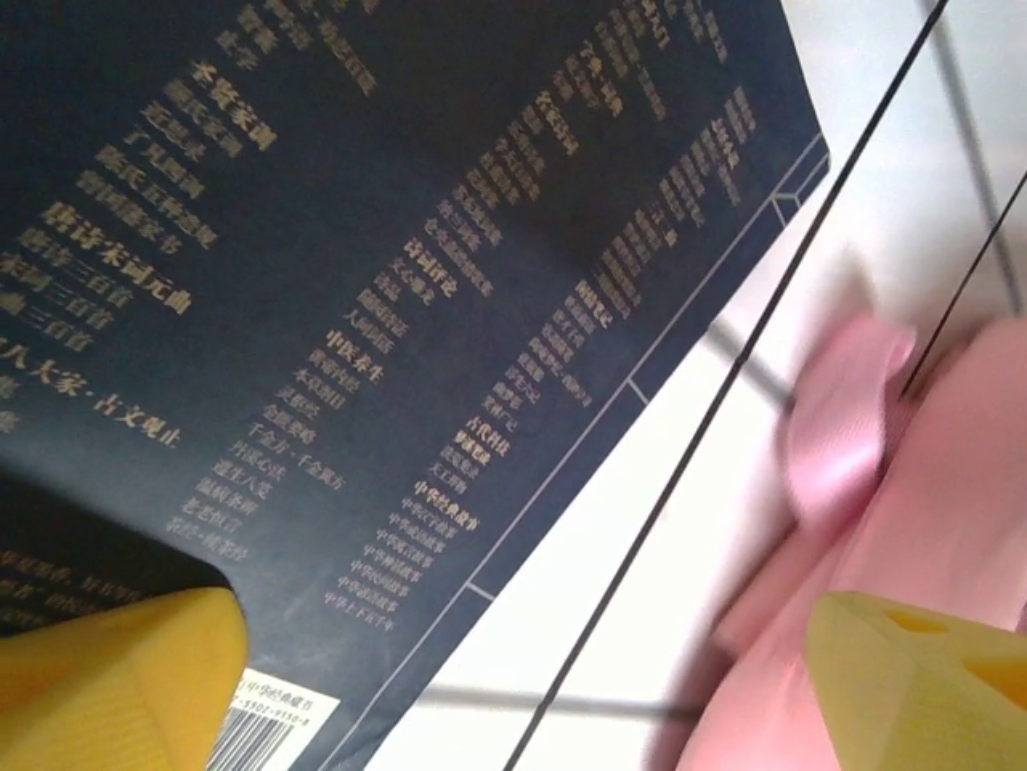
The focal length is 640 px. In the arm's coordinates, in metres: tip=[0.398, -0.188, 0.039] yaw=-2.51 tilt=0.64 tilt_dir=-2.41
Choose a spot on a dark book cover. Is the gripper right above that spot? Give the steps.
Dark book cover: pixel (355, 265)
Going straight down, the gripper lands at: (442, 545)
Gap right in the image ~ -0.010 m
Gap up in the image ~ 0.049 m
Image right, in the arm's axes = (cos(yaw), sin(yaw)) = (cos(-2.51), sin(-2.51)) = (-0.807, -0.590)
Image up, in the arm's axes = (-sin(yaw), cos(yaw)) = (0.590, -0.807)
Move = gap right * image right + gap up * image up = -0.010 * (-0.807, -0.590) + 0.049 * (0.590, -0.807) = (0.037, -0.034) m
Goal = tip + move = (0.398, -0.188) + (0.037, -0.034) = (0.435, -0.222) m
Length of the move = sqrt(0.037**2 + (-0.034)**2) = 0.050 m
Lined up (within 0.02 m)? 0.050 >= 0.02, so no
